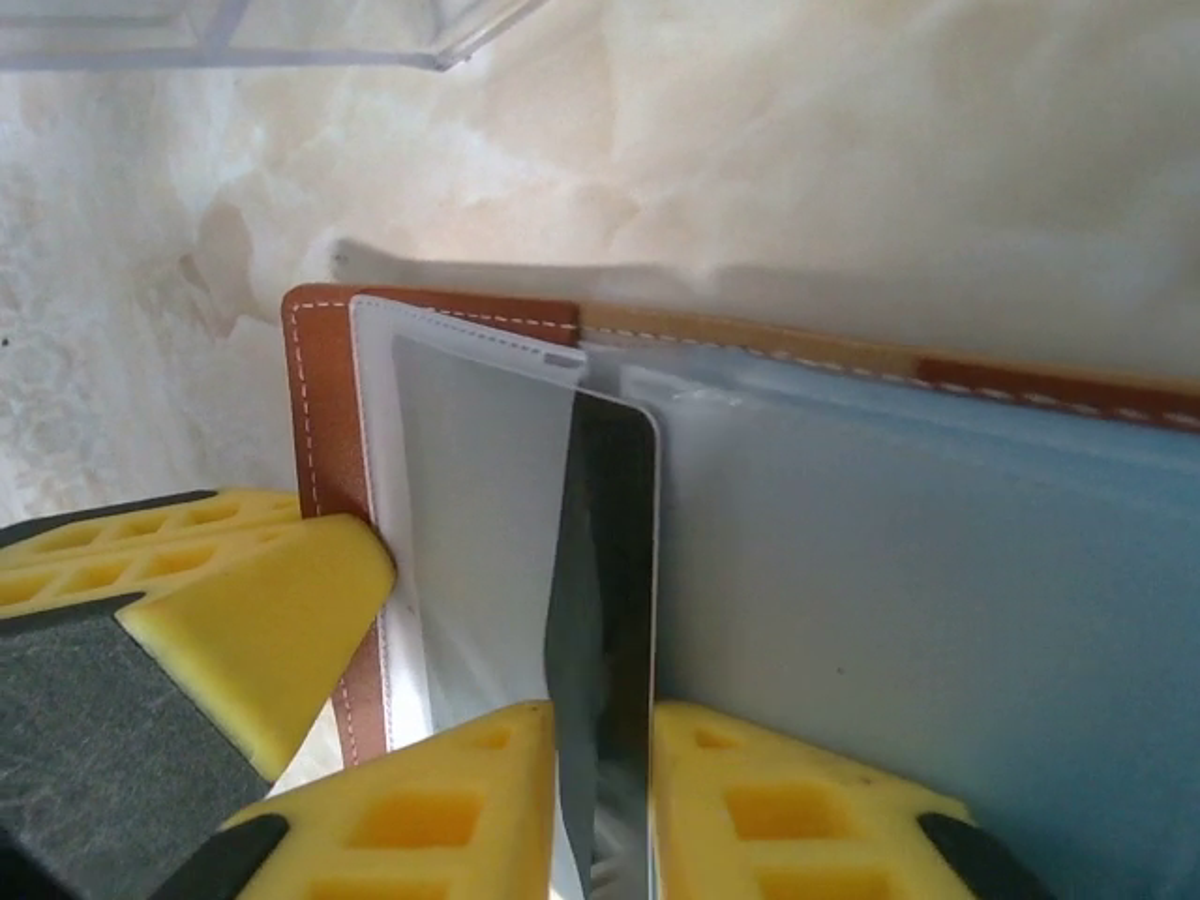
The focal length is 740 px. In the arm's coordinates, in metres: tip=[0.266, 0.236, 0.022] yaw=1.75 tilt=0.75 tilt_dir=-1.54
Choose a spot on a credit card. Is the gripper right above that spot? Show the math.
Credit card: at (604, 563)
Spot straight below the gripper: (627, 719)
Gap right in the picture: about -0.004 m
Gap up in the picture: about 0.020 m
Picture right, in the arm's axes = (cos(yaw), sin(yaw)) = (cos(1.75), sin(1.75)) = (-0.178, 0.984)
Picture up, in the arm's axes = (-sin(yaw), cos(yaw)) = (-0.984, -0.178)
Move = gap right * picture right + gap up * picture up = -0.004 * (-0.178, 0.984) + 0.020 * (-0.984, -0.178) = (-0.019, -0.007) m
Target = tip + move = (0.266, 0.236) + (-0.019, -0.007) = (0.247, 0.229) m
Length of the move = sqrt((-0.019)^2 + (-0.007)^2) = 0.02025 m
Lined up (within 0.02 m)? 0.02025 >= 0.02, so no
